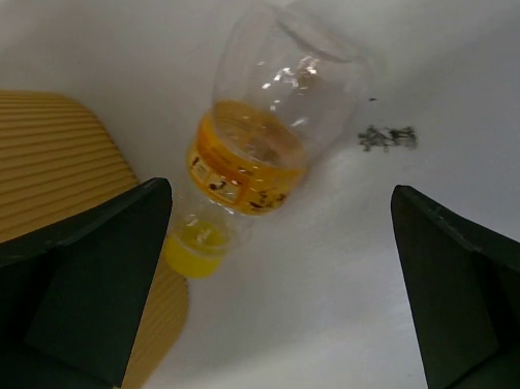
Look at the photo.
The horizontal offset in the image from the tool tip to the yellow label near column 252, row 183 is 13 mm to the left.
